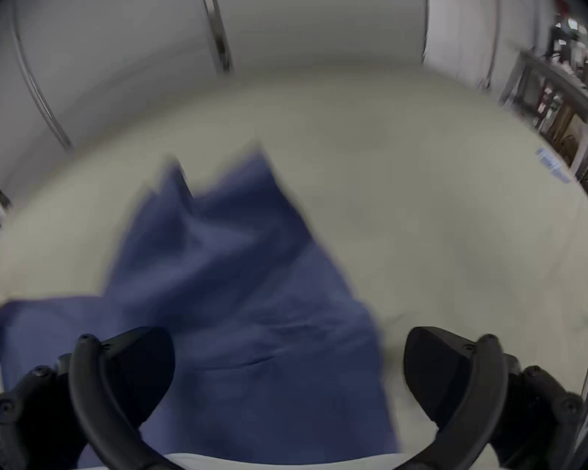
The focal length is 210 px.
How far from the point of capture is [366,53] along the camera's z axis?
313mm

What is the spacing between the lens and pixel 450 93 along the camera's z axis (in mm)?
235

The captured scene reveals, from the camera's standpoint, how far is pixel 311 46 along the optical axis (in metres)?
0.33

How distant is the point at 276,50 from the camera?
34.6 centimetres

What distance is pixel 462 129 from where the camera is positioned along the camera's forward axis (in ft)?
0.58

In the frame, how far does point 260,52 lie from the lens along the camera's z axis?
1.144 ft

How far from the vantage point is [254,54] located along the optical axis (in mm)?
348

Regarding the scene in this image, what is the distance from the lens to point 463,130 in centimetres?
17.5
